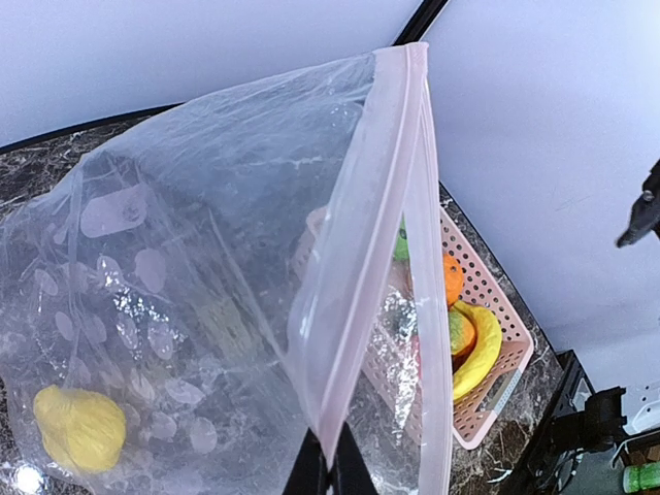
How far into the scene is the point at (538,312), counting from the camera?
about 63.1 centimeters
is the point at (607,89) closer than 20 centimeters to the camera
no
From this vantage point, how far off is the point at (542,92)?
about 50.1 centimeters
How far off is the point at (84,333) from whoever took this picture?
about 27.9 centimeters
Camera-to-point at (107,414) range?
about 23.6 centimeters
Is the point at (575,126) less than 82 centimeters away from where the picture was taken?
yes
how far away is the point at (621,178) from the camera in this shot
about 44.2 centimeters
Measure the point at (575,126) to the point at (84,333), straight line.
about 75.6 centimeters
